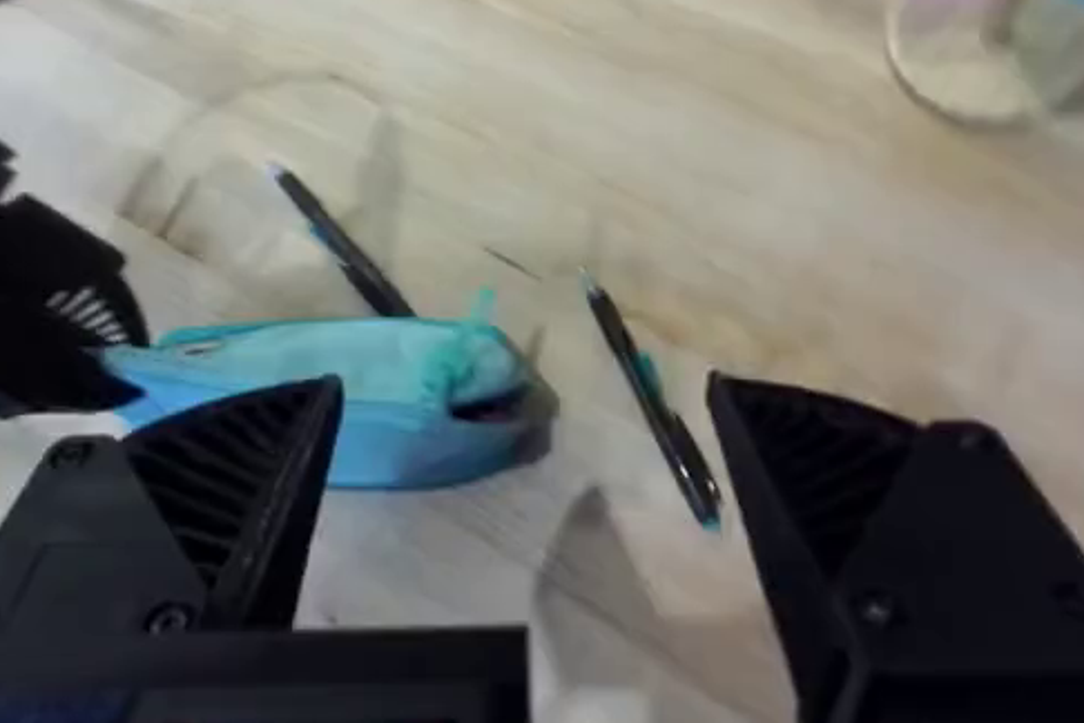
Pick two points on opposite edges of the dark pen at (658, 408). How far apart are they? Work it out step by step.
Actual size ≈ 13.6 cm
Endpoints: (596, 283), (717, 525)
Size in pixels = √((717 - 596)² + (525 - 283)²) = 271 px
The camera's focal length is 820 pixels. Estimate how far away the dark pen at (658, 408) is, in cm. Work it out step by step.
Depth = focal length · actual size / size in pixels = 820 · 13.6 / 271 = 41.2 cm
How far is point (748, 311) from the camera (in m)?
0.42
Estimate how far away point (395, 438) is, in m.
0.36
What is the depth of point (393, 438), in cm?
36.3
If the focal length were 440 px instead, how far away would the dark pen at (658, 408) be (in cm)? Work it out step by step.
Depth = focal length · actual size / size in pixels = 440 · 13.6 / 271 = 22.1 cm
